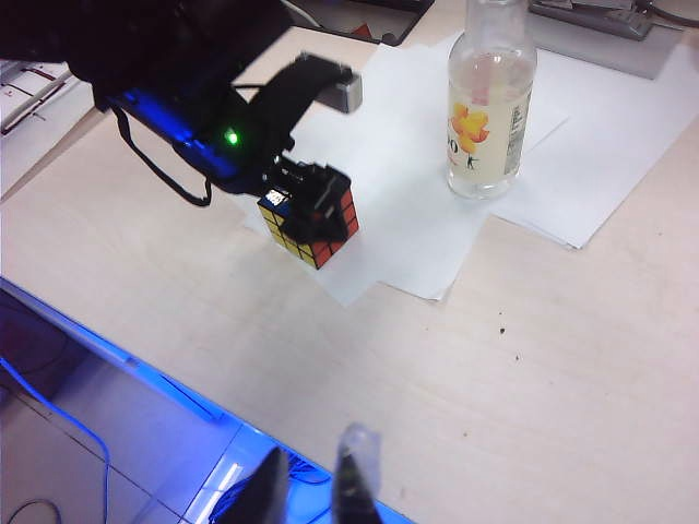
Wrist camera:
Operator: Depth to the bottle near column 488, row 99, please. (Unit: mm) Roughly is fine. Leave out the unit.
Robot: 366
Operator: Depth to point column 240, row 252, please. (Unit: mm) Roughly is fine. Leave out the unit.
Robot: 463
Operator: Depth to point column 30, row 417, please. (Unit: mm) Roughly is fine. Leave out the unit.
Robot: 1194
